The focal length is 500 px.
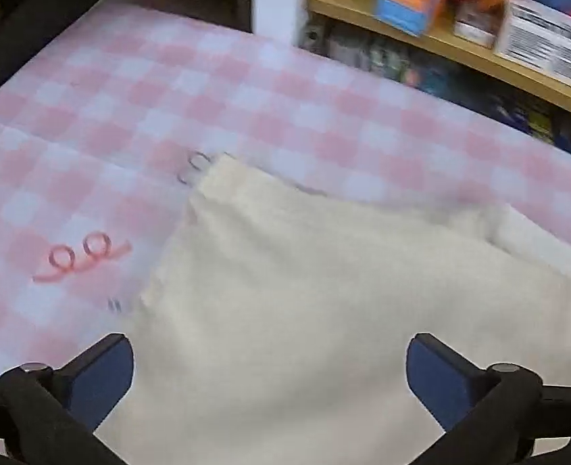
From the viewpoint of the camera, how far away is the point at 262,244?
0.998ft

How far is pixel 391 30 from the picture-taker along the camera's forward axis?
1.274 feet

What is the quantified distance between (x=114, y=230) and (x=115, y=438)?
5.09 inches

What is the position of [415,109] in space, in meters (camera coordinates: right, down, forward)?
(0.104, -0.097, 0.383)

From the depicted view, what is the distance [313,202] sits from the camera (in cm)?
32.4

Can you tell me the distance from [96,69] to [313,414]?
321 mm

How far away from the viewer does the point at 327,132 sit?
1.183 ft

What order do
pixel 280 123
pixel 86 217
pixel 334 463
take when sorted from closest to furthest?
pixel 334 463, pixel 86 217, pixel 280 123

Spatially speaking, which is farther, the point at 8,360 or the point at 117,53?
the point at 117,53

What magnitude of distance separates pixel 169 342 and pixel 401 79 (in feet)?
1.05

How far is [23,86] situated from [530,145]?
0.42m

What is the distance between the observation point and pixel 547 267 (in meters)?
0.31

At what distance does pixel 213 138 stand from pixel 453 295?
0.638ft

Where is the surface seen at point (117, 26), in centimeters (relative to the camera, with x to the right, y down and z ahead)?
(-15.7, -19.3, 42.7)

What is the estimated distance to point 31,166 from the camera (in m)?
0.33

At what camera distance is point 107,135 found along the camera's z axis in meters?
0.35

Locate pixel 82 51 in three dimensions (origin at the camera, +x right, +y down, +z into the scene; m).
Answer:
(-0.181, -0.162, 0.404)

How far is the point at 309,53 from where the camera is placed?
16.21 inches

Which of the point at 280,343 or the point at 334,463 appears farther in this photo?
the point at 280,343

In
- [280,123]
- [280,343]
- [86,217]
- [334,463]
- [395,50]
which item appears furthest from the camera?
[395,50]

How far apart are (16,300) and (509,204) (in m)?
0.33

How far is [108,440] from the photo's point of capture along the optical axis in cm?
23.1

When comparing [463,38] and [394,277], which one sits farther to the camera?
[463,38]
